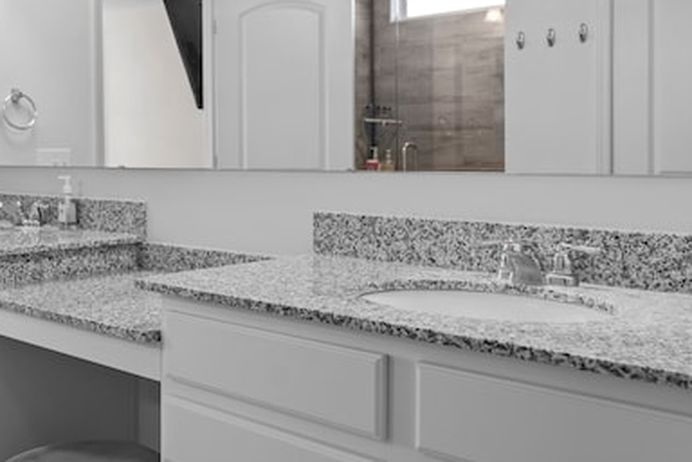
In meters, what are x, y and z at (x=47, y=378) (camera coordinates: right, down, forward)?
(-0.80, 0.39, 2.05)

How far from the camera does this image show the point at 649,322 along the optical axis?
1.20 m

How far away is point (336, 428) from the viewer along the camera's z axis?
121 cm

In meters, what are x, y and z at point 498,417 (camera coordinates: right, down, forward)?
(0.19, 0.24, 1.05)

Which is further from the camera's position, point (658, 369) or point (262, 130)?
point (262, 130)

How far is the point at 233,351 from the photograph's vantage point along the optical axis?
1330mm

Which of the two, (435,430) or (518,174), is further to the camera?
(518,174)

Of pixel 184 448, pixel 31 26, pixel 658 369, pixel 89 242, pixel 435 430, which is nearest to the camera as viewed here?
pixel 658 369

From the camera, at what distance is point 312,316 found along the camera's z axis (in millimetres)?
1216

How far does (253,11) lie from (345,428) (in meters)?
1.19

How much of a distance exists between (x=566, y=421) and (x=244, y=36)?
136cm

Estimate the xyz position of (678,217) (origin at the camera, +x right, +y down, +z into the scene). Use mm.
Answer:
(597, -27, 1490)

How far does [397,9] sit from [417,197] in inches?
16.5

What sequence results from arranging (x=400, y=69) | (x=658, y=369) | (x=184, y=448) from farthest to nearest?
(x=400, y=69) > (x=184, y=448) > (x=658, y=369)

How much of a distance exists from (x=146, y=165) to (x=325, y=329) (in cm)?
125

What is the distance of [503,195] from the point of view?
1674 mm

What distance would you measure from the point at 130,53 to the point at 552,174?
1.33 metres

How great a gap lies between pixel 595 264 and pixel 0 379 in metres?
1.45

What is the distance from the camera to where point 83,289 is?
6.40 feet

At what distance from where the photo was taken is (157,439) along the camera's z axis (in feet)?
7.53

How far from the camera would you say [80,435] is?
2.17 m

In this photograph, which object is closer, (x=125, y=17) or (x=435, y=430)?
(x=435, y=430)

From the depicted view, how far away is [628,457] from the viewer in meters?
0.96
